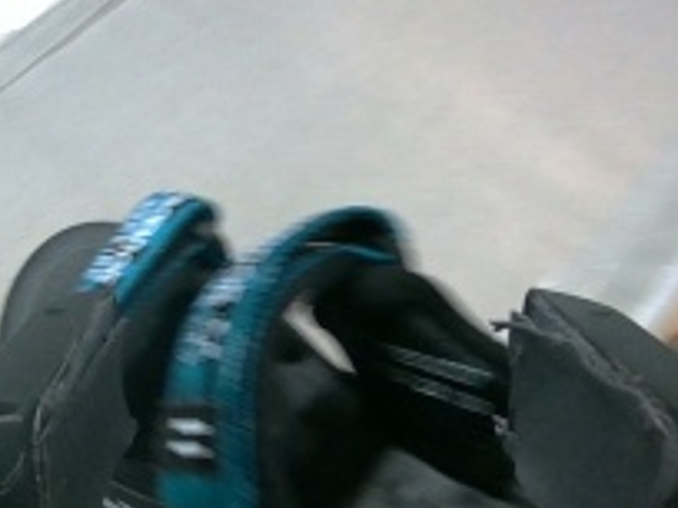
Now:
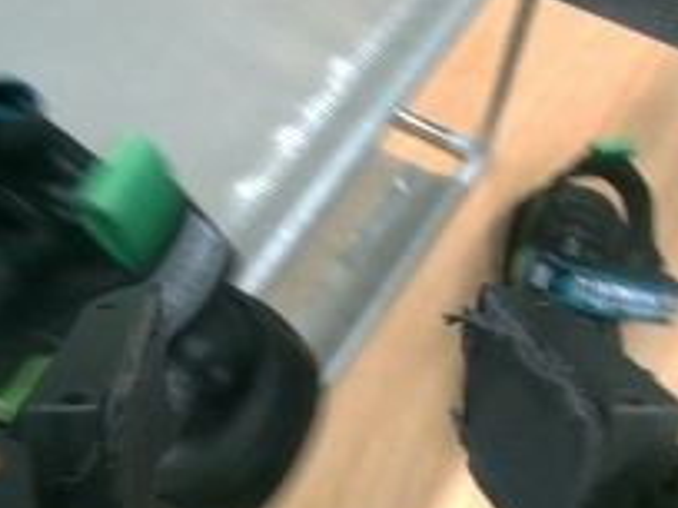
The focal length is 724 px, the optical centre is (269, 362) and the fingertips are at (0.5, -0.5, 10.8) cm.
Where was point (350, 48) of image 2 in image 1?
[644, 178]
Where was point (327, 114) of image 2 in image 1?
[623, 255]
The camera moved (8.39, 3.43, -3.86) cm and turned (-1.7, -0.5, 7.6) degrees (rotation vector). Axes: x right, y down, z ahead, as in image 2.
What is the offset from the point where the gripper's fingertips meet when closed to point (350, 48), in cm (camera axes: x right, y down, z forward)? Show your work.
Match in image 1: (644, 178)
Lens distortion: small
With the camera's turn undone = (644, 178) rotated by (1.7, 0.5, -7.6) degrees = (626, 105)
Parallax in x = 626 - 350 = 276 px
Pixels from centre = 626 - 269 = 357 px
Depth = (focal length · move right - pixels from centre · move ahead) / parallax = (724 · 8.39 - 357 · (-3.86)) / 276 = (6074.36 - (-1378.02)) / 276 = 7452.38 / 276 = 27.0 cm
Right of the camera = (x - centre x) · depth / focal length = (350 - 269) · 27.0 / 724 = 3.0 cm
Down from the camera = (y - centre y) · depth / focal length = (48 - 362) · 27.0 / 724 = -11.7 cm
From the fingertips = (right, down, depth) - fingertips = (3.0, -11.7, 27.0) - (0.5, -0.5, 10.8) = (2.5, -11.2, 16.2) cm
Between the fingers? no
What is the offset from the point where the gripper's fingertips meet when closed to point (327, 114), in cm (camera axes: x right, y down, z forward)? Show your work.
Match in image 1: (623, 255)
Lens distortion: small
With the camera's turn undone = (623, 255) rotated by (1.7, 0.5, -7.6) degrees = (614, 186)
Parallax in x = 614 - 327 = 287 px
Pixels from centre = 614 - 269 = 345 px
Depth = (focal length · move right - pixels from centre · move ahead) / parallax = (724 · 8.39 - 345 · (-3.86)) / 287 = (6074.36 - (-1331.7)) / 287 = 7406.06 / 287 = 25.8 cm
Right of the camera = (x - centre x) · depth / focal length = (327 - 269) · 25.8 / 724 = 2.1 cm
Down from the camera = (y - centre y) · depth / focal length = (114 - 362) · 25.8 / 724 = -8.8 cm
From the fingertips = (right, down, depth) - fingertips = (2.1, -8.8, 25.8) - (0.5, -0.5, 10.8) = (1.6, -8.3, 15.0) cm
Between the fingers? no
